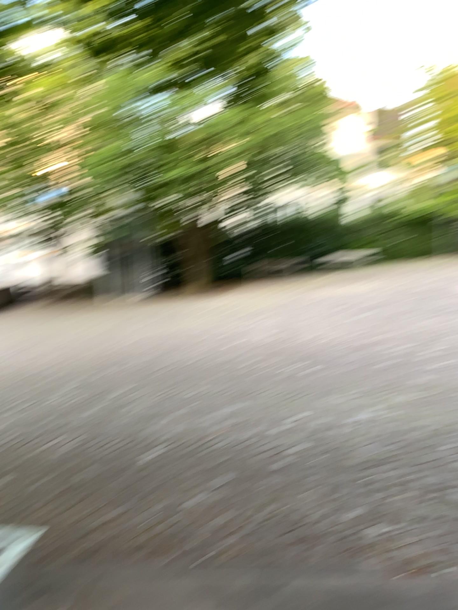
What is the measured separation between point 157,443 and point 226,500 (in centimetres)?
133

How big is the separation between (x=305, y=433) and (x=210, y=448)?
2.74ft

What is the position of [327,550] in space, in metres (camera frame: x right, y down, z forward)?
(0.52, 1.33, 2.72)

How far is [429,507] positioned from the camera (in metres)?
3.10

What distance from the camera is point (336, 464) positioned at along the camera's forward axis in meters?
3.77

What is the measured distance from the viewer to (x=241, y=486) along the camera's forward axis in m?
3.58

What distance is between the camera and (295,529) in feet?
9.74

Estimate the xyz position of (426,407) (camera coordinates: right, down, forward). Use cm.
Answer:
(181, 96, 467)

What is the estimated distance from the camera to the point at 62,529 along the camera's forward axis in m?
3.18

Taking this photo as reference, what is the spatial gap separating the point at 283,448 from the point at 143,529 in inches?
56.9

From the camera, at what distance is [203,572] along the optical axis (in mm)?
2555

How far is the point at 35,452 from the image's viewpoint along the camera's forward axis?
469 cm

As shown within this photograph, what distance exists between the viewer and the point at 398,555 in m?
2.63

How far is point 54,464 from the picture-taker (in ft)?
14.2

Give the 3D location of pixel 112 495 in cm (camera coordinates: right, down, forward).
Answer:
(-84, 137, 362)
